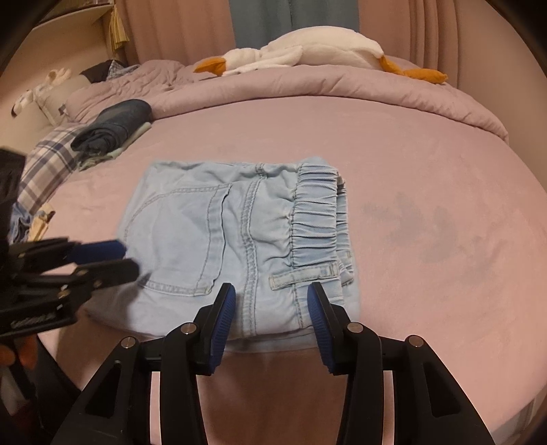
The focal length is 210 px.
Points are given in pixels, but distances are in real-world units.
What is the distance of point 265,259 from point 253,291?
0.77 inches

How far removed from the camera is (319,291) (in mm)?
95

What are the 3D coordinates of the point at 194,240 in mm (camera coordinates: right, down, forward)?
(-55, 5, 142)

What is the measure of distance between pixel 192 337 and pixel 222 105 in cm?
50.6

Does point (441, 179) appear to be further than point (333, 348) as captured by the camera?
Yes

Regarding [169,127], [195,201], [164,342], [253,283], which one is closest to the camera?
[164,342]

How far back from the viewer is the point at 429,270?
0.12m

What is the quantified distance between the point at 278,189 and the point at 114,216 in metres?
0.19

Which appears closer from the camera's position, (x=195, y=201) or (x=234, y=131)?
(x=195, y=201)

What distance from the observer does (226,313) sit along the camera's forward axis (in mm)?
90

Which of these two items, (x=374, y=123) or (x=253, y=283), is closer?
(x=253, y=283)

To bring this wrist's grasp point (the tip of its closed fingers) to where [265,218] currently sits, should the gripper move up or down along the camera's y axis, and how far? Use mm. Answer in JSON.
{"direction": "up", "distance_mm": 46}

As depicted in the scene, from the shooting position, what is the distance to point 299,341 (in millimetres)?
107

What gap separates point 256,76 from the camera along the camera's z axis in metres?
0.40

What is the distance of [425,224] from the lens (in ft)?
0.49

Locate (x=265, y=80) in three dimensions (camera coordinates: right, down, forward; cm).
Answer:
(-1.7, -34.9, 39.2)

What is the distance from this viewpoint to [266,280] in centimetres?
11.3

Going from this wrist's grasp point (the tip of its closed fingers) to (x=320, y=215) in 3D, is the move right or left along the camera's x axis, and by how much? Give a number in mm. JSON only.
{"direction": "right", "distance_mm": 25}

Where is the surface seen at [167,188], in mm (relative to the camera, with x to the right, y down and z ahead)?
(-100, -42, 178)

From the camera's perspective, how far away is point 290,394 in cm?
9.0

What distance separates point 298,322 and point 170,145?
0.33 metres

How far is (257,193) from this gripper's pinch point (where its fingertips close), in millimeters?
65

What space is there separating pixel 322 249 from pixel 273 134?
0.22 metres

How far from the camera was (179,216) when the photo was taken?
0.15 m

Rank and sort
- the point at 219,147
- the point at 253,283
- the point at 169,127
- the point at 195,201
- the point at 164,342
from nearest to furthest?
the point at 164,342
the point at 253,283
the point at 195,201
the point at 219,147
the point at 169,127

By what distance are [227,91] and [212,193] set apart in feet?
1.30

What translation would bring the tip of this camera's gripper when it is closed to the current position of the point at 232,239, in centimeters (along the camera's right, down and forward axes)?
(-2.7, -3.3, 0.5)
